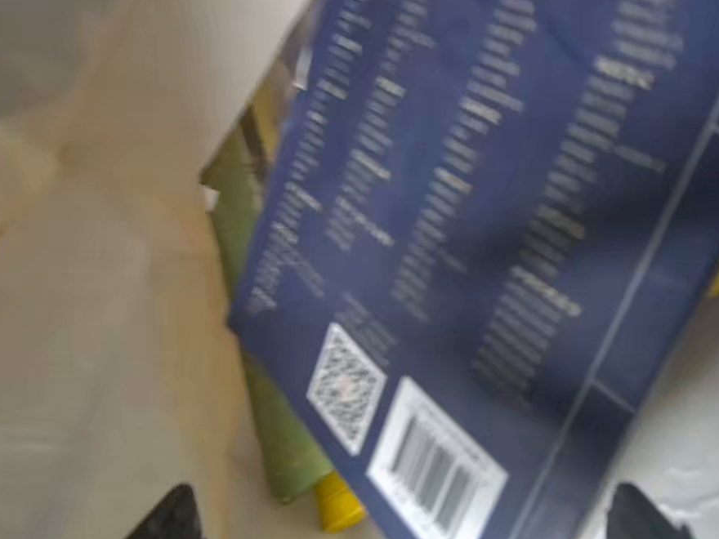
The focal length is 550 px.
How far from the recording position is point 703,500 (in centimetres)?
13.4

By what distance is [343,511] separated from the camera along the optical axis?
0.659 ft

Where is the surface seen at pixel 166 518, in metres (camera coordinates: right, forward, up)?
(-0.032, 0.101, -0.039)

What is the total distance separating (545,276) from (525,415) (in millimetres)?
29

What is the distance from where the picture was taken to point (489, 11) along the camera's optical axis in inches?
4.79

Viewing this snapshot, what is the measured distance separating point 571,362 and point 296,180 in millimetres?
99

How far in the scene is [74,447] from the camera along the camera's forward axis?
169mm

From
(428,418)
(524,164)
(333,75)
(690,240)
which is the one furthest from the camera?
(333,75)

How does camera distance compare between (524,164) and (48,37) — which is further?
(48,37)

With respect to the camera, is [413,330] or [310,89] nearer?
[413,330]

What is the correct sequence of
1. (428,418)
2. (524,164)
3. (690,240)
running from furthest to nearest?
(428,418), (524,164), (690,240)

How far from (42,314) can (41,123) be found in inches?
2.76

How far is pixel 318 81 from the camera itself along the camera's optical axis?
167 millimetres

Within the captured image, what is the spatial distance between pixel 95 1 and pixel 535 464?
0.187 meters

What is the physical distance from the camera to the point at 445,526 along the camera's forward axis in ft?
0.449

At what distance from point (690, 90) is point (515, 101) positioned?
35 mm

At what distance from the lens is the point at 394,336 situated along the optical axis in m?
0.146

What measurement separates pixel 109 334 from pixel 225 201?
72mm

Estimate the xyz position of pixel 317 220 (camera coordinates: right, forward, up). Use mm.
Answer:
(-12, 169, 15)

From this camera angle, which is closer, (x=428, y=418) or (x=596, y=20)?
(x=596, y=20)

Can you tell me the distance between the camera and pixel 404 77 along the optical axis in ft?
0.462

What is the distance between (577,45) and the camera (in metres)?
0.107

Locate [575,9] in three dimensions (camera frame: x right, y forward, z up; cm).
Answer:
(4.5, 10.7, 5.0)
